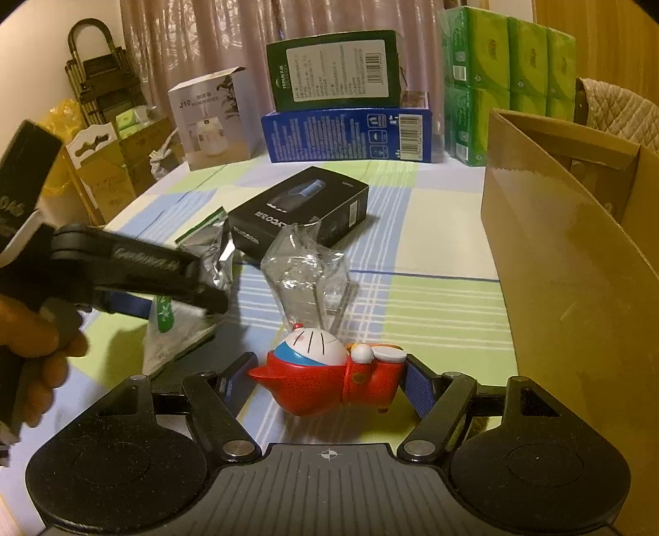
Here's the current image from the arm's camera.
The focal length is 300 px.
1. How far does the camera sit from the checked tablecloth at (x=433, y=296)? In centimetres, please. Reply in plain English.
Close to 24cm.
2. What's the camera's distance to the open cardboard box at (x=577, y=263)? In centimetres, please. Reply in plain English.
Close to 10cm.
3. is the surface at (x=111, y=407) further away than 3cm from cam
yes
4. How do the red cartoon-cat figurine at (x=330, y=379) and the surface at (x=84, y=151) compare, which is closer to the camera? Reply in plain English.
The red cartoon-cat figurine at (x=330, y=379), by the look of it.
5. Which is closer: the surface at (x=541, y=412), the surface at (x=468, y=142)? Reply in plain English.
The surface at (x=541, y=412) is the nearer one.
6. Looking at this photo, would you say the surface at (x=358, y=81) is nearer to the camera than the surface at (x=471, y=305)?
no
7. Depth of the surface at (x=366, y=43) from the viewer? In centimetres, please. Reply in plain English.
The depth is 34cm.
